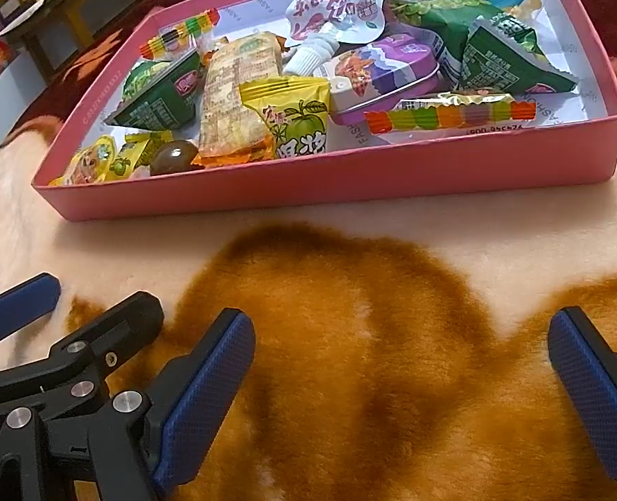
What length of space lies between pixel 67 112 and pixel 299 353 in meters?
0.337

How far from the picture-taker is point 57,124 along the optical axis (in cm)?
33.2

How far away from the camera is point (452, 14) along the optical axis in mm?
136

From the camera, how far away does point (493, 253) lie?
0.127m

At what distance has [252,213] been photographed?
0.174 meters

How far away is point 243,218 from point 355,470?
0.346ft

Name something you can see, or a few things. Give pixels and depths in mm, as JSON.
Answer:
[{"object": "rainbow candy strip", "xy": [448, 113], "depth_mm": 118}]

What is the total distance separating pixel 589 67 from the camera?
0.409ft

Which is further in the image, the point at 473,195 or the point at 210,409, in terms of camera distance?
the point at 473,195

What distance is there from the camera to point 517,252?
123 mm

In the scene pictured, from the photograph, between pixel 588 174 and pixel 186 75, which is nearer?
pixel 588 174

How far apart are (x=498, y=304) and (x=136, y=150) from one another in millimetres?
177

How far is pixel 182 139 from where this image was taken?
21.3 cm

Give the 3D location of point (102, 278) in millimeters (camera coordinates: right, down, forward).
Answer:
(-101, 16, 190)

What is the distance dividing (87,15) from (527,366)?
1722 millimetres

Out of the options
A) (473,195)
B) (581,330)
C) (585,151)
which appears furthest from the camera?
(473,195)

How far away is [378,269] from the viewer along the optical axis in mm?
140

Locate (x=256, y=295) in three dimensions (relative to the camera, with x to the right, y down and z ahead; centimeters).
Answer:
(-1.9, 1.6, 15.3)
